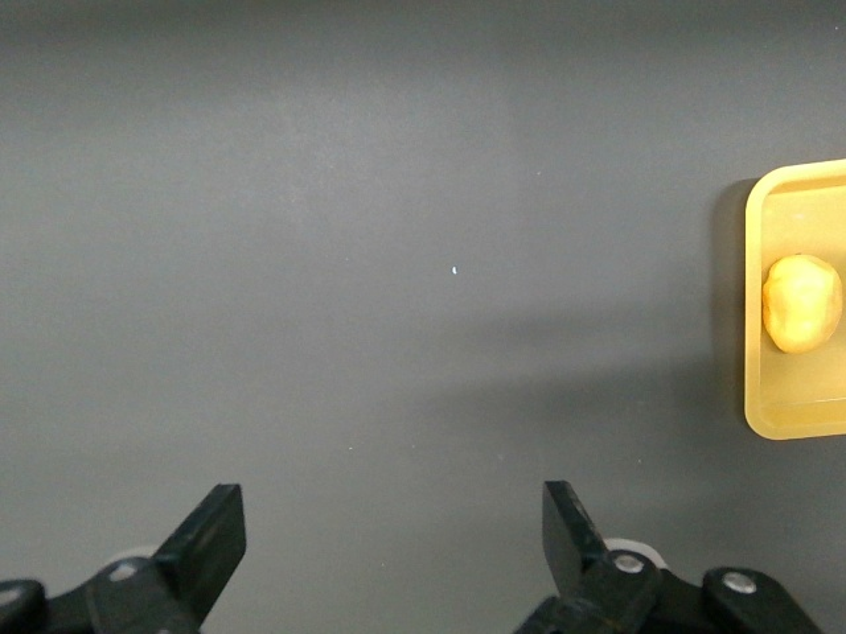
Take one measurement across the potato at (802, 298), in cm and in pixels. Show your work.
Real span ≈ 9.1 cm
Edges: (802, 254), (802, 353)
Span in the image = 353 - 254 = 99 px
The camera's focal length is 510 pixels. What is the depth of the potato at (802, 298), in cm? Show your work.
Depth = focal length * real span / span in the image = 510 * 9.1 / 99 = 46.9 cm
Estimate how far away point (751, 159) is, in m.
0.48
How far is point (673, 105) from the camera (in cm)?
47.5
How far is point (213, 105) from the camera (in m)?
0.49
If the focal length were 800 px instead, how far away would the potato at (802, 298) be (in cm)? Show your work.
Depth = focal length * real span / span in the image = 800 * 9.1 / 99 = 73.5 cm
